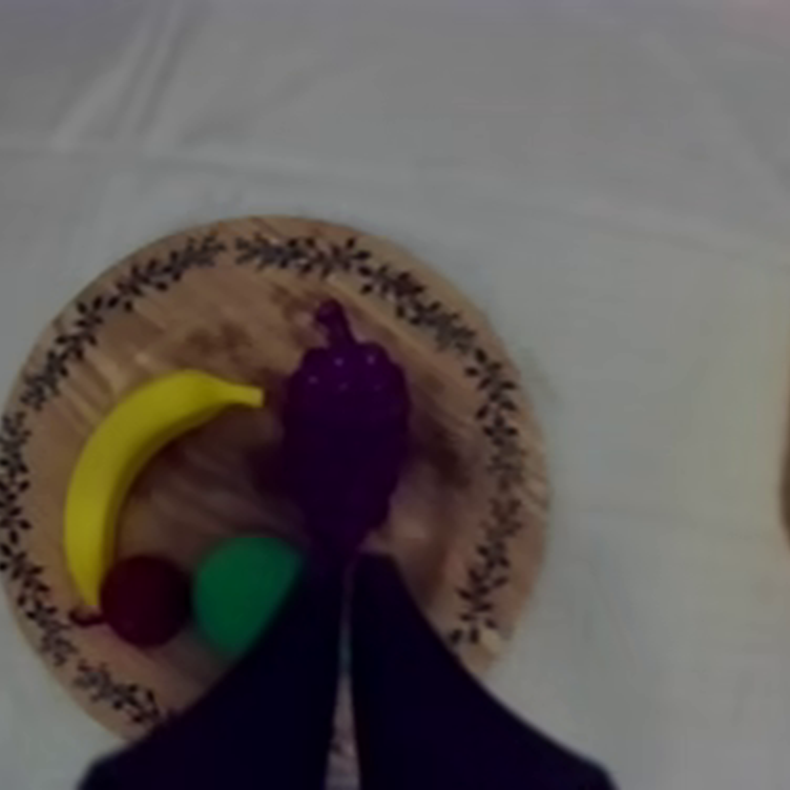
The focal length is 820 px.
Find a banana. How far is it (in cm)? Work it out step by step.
Location: (183, 396)
Edge pixels: (65, 557), (210, 377)
Size in the image = sqrt((210 - 65)^2 + (557 - 377)^2) = 231 px
True size ≈ 12.2 cm
Depth = focal length * true size / size in the image = 820 * 12.2 / 231 = 43.3 cm
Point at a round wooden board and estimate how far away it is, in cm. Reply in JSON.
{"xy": [202, 303], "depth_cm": 44.8}
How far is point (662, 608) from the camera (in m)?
0.413
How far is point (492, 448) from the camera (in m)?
0.423
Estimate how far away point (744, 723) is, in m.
0.397
